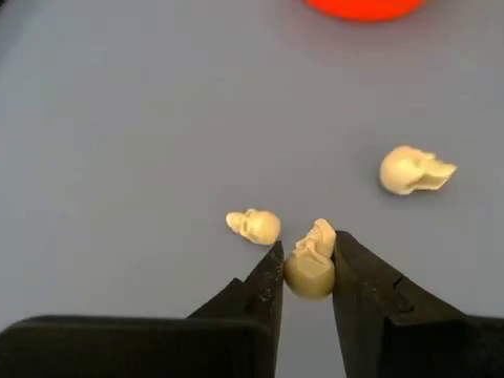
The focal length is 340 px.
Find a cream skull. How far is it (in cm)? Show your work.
Location: (413, 172)
Opposite edges: (381, 163), (445, 182)
Apparent span = √((445 − 381)² + (182 − 163)²) = 67 px
Real span ≈ 3.3 cm
Depth = focal length × real span ÷ apparent span = 340 × 3.3 ÷ 67 = 16.7 cm
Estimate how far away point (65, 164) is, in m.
0.179
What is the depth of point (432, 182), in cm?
16.1
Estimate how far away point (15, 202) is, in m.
0.172
